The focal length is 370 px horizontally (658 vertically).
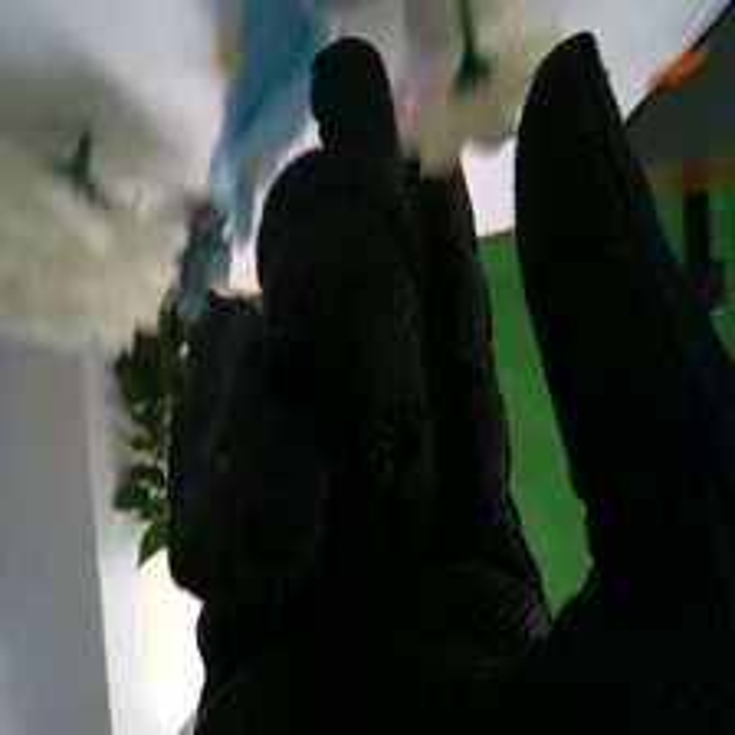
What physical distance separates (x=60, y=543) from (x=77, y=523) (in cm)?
11.6

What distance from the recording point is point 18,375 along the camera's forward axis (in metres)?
2.284

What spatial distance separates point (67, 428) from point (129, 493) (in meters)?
0.433

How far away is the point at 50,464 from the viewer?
2313 millimetres

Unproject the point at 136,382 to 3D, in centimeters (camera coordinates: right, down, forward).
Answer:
(-164.2, 6.9, 257.3)

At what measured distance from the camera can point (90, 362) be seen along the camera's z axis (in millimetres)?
2389

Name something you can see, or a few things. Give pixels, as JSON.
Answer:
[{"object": "blue flower", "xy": [277, 80]}]

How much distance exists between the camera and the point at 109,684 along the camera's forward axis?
90.00 inches

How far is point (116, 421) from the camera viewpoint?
2.515 m

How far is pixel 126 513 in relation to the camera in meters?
2.517

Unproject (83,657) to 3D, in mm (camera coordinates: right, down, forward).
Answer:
(-1794, 1029, 2292)

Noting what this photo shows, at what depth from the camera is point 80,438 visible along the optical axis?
7.654ft

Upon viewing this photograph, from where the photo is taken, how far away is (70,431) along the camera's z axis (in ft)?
7.634

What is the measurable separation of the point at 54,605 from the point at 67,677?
26.5 cm
